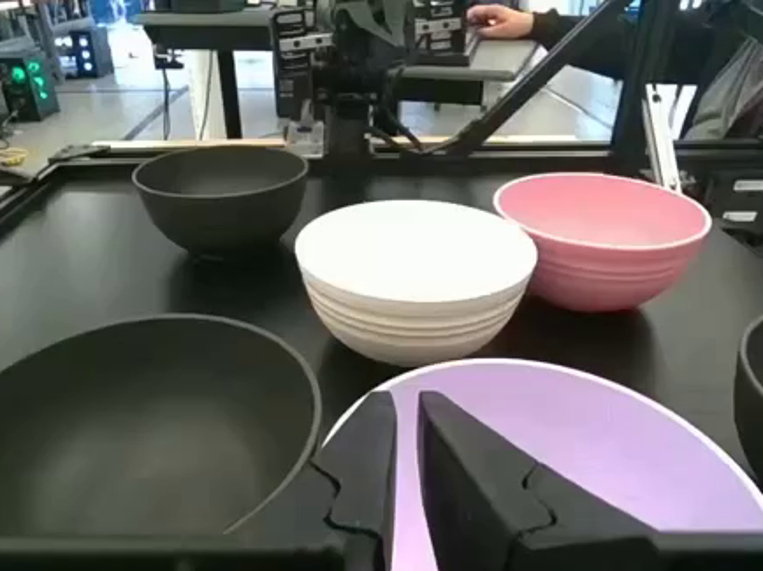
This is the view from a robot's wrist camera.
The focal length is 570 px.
1. Is the white bowl located at (406, 257) supposed to come closer to the camera or go farther from the camera to get to the lavender bowl located at (602, 433)?
closer
2. Does moving the lavender bowl located at (602, 433) to where the pink bowl located at (617, 229) is mean moving it farther from the camera or closer to the camera?
farther
3. Would you say the pink bowl located at (617, 229) sits to the left of the claw? True or false?
false
4. From the camera's view, to reach the pink bowl located at (617, 229), which way must the white bowl located at (406, 257) travel horizontally?
right
